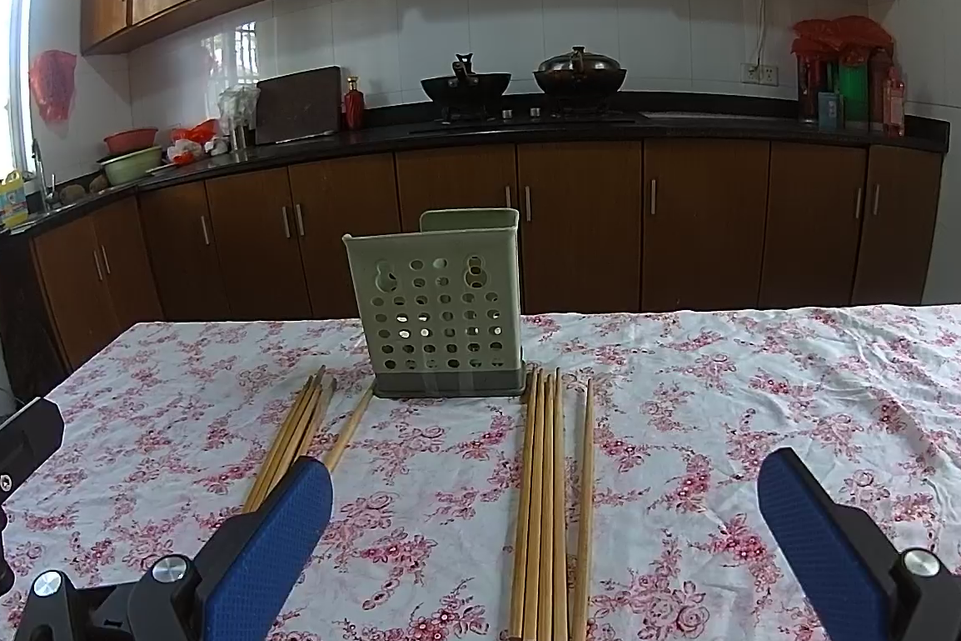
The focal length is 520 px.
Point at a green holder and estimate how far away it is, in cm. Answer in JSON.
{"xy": [438, 302], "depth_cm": 38.6}
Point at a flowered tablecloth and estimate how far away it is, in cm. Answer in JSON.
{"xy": [838, 401], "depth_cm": 38.4}
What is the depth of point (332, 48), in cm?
183.9
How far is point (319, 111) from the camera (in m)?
1.87
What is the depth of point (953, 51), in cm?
121.7
